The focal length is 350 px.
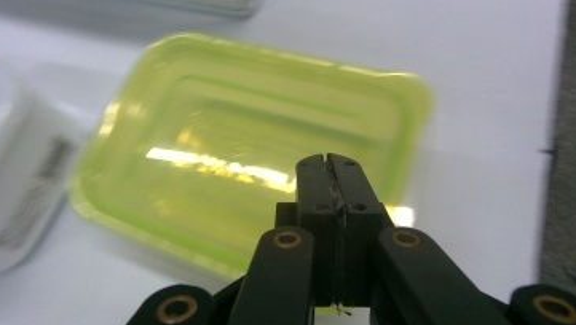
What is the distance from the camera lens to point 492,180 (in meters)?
0.187

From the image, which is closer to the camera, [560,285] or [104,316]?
[104,316]

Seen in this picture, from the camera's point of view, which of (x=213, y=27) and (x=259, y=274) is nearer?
(x=259, y=274)

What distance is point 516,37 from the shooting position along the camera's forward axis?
8.50 inches

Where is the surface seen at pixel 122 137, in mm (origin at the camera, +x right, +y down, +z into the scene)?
(-90, -14, 191)

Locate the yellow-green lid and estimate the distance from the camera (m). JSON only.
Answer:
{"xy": [254, 133], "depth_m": 0.211}

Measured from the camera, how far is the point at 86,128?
245 millimetres

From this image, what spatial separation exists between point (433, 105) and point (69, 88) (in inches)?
10.15

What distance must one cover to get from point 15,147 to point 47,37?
6.03 inches

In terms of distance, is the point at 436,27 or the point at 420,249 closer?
the point at 420,249

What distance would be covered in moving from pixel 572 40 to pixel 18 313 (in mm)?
1232

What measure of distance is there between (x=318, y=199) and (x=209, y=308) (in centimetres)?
3.9

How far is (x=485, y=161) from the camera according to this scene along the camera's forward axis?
7.53 inches

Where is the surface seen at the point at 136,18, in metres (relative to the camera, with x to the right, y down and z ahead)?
(-0.120, -0.114, 0.276)

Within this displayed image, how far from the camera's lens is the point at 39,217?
0.668ft

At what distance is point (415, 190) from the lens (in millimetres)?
191

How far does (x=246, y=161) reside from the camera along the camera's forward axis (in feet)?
0.683

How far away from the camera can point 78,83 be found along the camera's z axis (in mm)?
262
